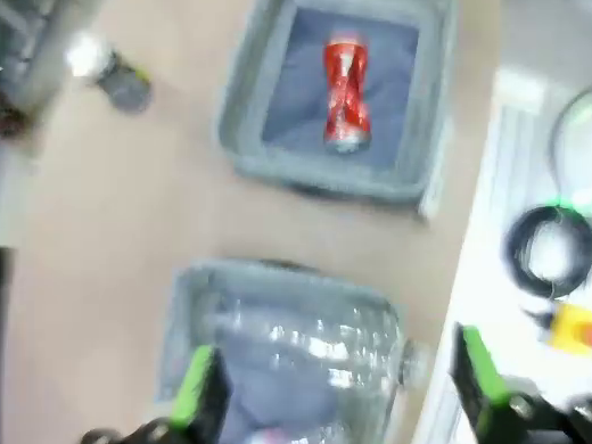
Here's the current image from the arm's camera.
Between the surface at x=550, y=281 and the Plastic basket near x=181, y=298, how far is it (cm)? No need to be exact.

The vector from the Plastic basket near x=181, y=298 to the surface at x=550, y=281 has a length of 52 cm.

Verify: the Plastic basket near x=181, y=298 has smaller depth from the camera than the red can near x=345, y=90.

yep

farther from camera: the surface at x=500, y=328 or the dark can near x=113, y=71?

Of the surface at x=500, y=328 and the dark can near x=113, y=71, the more remote from the camera is the surface at x=500, y=328.

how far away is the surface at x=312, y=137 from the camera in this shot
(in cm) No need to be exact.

The distance from the camera to the surface at x=312, y=137 is 48 cm.

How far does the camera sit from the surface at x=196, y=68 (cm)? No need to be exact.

Relative to the camera, the surface at x=196, y=68 sits at a depth of 51 cm.

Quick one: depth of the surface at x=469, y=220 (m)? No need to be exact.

The camera is separated from the surface at x=469, y=220 by 0.45 m.

